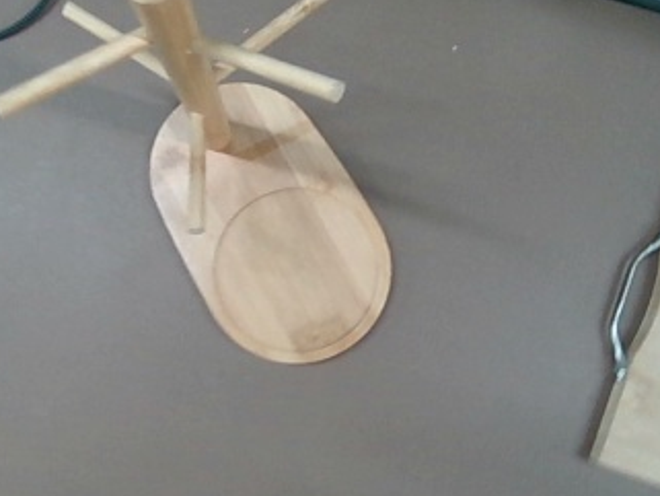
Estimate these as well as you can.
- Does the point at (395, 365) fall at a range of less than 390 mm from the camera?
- no
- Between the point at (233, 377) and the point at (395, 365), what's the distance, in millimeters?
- It's about 120 mm.
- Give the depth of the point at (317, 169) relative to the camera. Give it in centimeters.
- Approximately 59 cm.
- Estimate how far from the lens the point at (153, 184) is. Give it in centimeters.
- Estimated at 59 cm.
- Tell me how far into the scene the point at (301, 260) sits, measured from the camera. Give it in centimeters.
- 59 cm from the camera.
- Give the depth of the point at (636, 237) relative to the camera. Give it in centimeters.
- The point at (636, 237) sits about 61 cm away.
